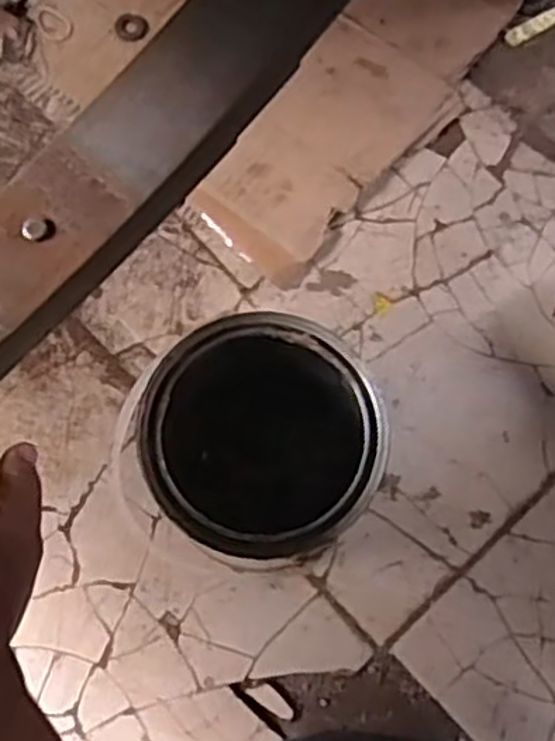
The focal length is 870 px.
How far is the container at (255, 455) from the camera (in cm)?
60.4
